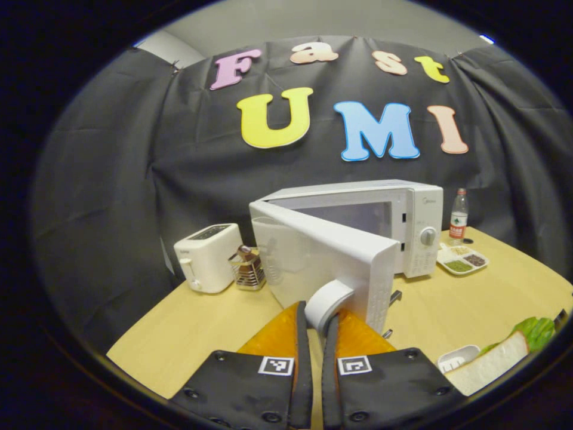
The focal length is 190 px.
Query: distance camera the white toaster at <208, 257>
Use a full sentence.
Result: The camera sees the white toaster at <208, 257> at a depth of 46.7cm.
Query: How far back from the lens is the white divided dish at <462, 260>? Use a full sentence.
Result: In this image, the depth of the white divided dish at <462, 260> is roughly 37.3cm.
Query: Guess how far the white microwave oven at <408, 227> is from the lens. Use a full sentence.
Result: The white microwave oven at <408, 227> is at a depth of 36.0cm.
